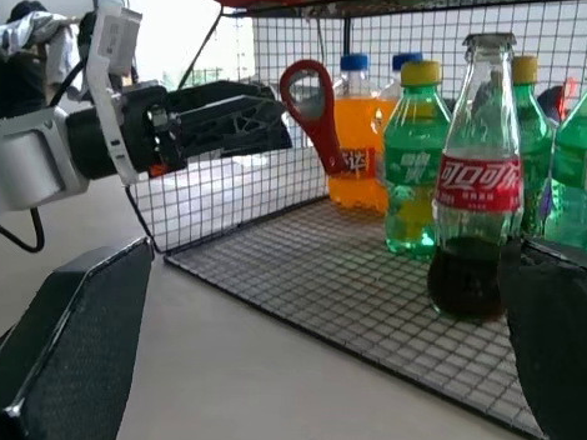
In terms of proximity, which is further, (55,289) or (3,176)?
(3,176)

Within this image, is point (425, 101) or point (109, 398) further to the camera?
point (425, 101)

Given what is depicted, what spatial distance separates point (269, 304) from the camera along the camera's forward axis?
35.1cm

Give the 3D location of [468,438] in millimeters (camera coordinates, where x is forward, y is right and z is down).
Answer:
(237, 83, 103)

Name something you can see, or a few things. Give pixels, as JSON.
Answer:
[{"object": "glass bottle", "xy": [475, 194]}]

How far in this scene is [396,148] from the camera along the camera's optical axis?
0.384m

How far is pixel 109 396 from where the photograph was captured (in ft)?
0.253

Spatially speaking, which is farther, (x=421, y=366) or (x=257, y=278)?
(x=257, y=278)

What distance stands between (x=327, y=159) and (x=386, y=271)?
0.329 feet

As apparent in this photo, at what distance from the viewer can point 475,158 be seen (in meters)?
0.303

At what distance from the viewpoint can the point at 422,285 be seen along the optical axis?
37.4cm

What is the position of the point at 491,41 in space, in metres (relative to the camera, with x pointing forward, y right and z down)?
(0.289, 0.116, -0.104)

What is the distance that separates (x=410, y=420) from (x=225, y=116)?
0.696ft

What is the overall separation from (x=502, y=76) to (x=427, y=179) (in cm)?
10.3

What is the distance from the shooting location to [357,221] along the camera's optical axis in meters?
0.494

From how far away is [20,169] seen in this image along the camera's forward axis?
298 millimetres

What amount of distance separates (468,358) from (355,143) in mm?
258

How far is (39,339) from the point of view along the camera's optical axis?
6.3 centimetres
